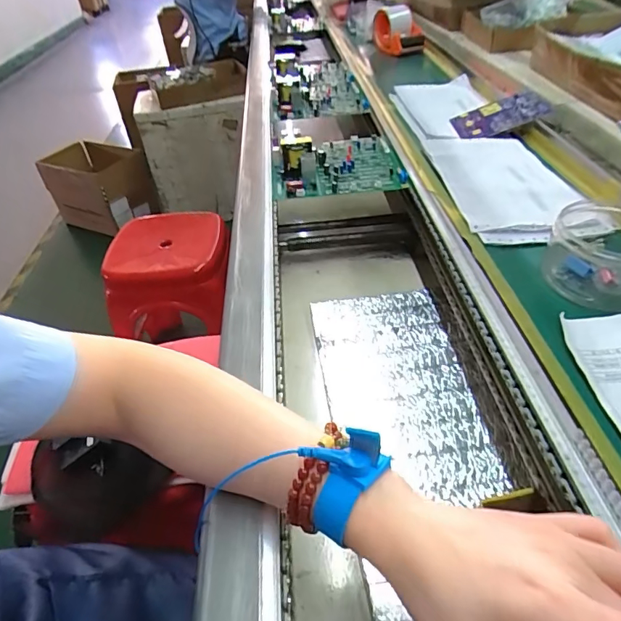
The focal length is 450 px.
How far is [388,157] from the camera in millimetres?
675

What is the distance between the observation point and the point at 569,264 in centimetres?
42.7

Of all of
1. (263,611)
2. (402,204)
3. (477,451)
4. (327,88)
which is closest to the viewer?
(263,611)

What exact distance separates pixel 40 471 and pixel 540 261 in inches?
26.44

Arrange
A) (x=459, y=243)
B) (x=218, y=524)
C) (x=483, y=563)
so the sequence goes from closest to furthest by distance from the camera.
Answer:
(x=483, y=563)
(x=218, y=524)
(x=459, y=243)

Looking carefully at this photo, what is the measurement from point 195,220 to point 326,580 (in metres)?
0.99

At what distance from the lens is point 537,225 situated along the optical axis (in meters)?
0.48

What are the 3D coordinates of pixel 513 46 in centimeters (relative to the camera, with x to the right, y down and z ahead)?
(39.3, -51.0, 86.8)

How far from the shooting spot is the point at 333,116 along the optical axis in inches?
33.42

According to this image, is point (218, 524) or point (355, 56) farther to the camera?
point (355, 56)

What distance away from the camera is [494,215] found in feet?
1.61

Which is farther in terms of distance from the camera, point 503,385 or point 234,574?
point 503,385

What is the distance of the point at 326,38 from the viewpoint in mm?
1667

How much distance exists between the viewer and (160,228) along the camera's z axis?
113.6cm

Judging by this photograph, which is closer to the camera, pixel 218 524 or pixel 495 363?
pixel 218 524

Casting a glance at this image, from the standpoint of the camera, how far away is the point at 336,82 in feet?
3.22

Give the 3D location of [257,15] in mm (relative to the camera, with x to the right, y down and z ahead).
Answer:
(-227, -1272, 1939)

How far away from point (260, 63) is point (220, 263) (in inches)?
47.84

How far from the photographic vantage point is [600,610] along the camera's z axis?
0.18 m

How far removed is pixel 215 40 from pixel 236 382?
2.25 m

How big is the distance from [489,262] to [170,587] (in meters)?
0.41

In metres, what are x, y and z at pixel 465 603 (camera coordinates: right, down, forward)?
(0.066, 0.125, 0.192)

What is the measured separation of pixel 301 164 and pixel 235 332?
32.9 cm
